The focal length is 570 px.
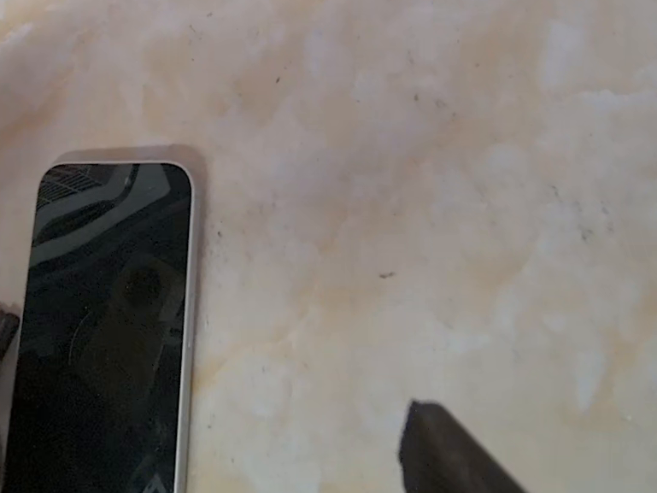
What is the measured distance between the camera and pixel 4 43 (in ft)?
0.797

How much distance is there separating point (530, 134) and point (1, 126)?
219mm

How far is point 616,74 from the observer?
0.213m

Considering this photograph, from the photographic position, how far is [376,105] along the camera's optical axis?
22.1cm

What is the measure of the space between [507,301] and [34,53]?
0.218 meters

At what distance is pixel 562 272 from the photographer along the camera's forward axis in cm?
20.9

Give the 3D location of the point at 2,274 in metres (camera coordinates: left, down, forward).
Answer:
(0.140, 0.013, 0.229)

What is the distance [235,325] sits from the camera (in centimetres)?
21.7

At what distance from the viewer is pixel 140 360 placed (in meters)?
0.213

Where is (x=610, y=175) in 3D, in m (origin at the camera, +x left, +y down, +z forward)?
(-0.087, -0.024, 0.211)

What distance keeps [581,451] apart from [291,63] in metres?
0.150

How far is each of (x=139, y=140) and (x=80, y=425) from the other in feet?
0.346

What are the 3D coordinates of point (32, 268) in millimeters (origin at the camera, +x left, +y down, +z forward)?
(122, 10, 221)

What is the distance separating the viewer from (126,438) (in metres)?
0.212

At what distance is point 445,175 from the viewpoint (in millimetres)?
215

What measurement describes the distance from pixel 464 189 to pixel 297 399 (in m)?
0.089

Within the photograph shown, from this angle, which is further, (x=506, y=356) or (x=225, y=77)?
(x=225, y=77)

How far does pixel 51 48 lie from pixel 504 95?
0.193 metres

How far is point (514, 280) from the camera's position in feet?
0.689
